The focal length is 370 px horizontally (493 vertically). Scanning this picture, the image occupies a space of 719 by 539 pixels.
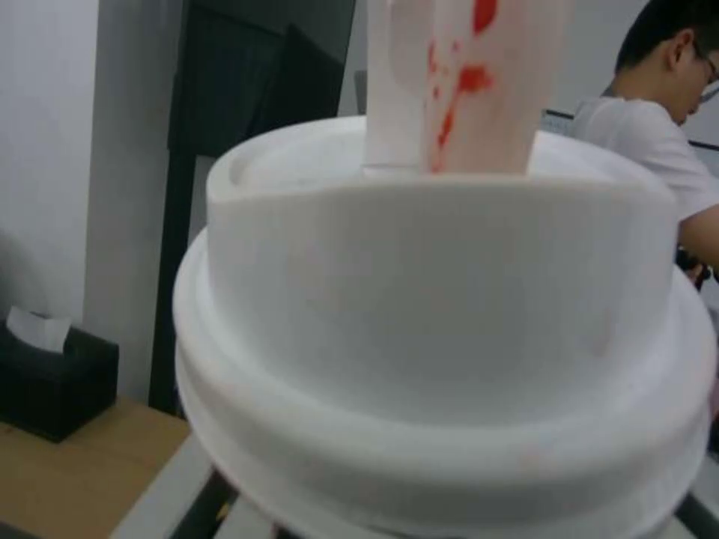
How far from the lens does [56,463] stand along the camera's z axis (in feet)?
1.851

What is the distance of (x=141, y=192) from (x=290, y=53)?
0.440m

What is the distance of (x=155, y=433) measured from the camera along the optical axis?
661 millimetres

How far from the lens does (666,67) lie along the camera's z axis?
774mm

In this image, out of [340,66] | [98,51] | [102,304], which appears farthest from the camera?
[340,66]

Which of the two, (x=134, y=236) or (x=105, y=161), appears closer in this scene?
(x=105, y=161)

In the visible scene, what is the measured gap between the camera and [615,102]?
2.666 ft

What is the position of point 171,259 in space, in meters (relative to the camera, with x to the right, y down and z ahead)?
(-0.430, -0.017, 0.835)

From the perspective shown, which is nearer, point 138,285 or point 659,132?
point 659,132

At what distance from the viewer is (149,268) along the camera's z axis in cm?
89.4

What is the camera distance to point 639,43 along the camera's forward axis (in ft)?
2.664

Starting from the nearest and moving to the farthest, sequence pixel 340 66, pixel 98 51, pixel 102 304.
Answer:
1. pixel 98 51
2. pixel 102 304
3. pixel 340 66

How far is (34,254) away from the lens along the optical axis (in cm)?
74.0

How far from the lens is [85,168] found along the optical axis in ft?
2.248

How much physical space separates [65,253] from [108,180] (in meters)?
0.136

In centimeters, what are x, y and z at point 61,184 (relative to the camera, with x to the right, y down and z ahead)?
(-57.6, -12.3, 70.2)

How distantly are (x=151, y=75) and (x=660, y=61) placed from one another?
3.600 ft

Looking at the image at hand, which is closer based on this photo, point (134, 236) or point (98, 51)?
point (98, 51)

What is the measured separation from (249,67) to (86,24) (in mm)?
281

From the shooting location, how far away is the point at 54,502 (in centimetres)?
51.7

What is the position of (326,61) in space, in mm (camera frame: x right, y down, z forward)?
(-107, -510, 1188)

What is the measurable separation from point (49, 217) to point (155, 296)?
26.9cm

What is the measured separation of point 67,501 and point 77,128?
487 millimetres
